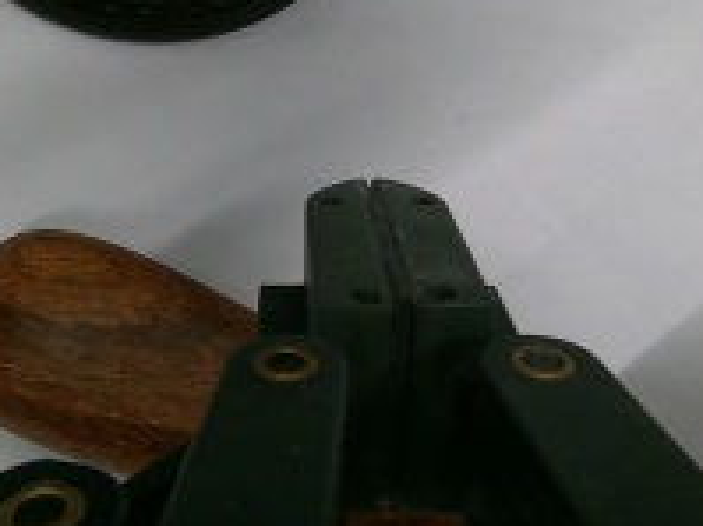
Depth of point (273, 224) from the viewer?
About 0.131 m.
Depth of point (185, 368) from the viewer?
About 0.099 m.
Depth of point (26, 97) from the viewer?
About 0.129 m.
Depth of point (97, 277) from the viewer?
About 0.101 m.
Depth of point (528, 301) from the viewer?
About 0.135 m.
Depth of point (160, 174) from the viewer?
About 0.129 m.
